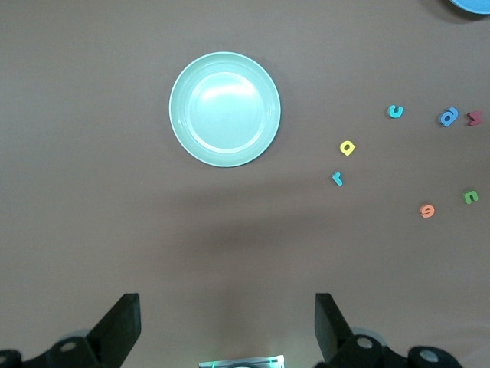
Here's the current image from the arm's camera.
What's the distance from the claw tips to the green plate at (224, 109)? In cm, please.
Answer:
42.8 centimetres
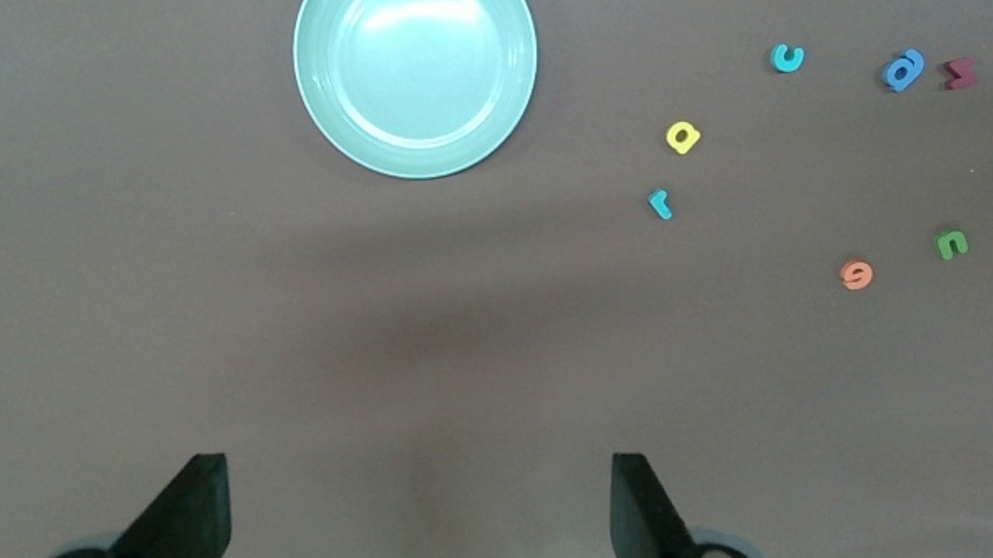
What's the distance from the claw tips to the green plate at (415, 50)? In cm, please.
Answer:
42.8 centimetres
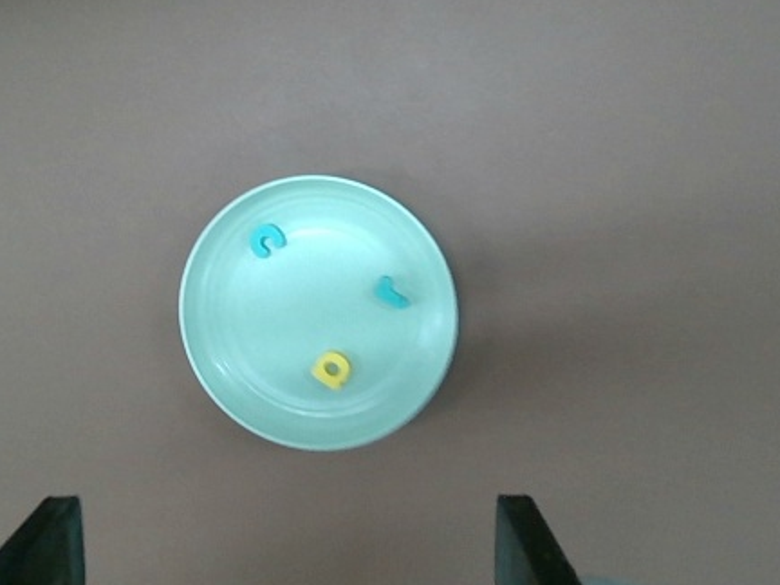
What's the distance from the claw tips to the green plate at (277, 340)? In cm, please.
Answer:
35.4 centimetres
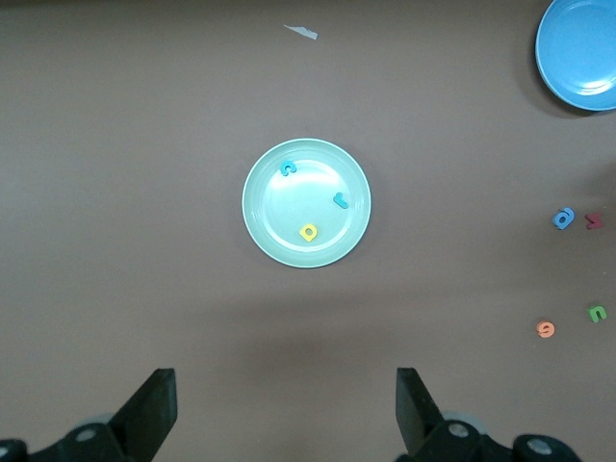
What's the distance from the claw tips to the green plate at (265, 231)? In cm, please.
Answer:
43.2 centimetres
